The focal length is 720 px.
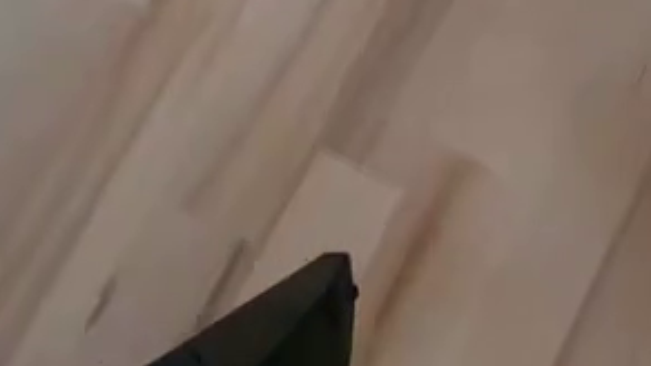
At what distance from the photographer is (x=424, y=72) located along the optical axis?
32.2cm

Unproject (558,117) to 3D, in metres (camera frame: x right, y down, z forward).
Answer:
(0.105, -0.030, 0.315)

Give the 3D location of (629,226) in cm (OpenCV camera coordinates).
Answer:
(13.7, 2.0, 30.7)

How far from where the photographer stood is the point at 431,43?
12.73 inches

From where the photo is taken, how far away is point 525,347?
1.009 feet

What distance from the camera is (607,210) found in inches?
12.17

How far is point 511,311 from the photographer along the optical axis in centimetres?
30.9

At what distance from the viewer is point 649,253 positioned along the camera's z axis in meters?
0.30

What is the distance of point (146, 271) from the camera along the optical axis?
0.33m

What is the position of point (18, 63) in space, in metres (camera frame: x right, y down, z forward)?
(-0.128, -0.051, 0.339)

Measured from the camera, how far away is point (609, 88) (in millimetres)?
314

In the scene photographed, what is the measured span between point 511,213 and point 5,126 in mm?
220

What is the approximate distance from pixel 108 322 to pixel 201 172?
0.07 metres

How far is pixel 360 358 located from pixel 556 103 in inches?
5.60

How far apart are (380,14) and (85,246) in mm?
160

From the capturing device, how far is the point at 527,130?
31.6 centimetres

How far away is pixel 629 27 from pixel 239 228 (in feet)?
0.65

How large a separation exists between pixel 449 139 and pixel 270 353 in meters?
0.25
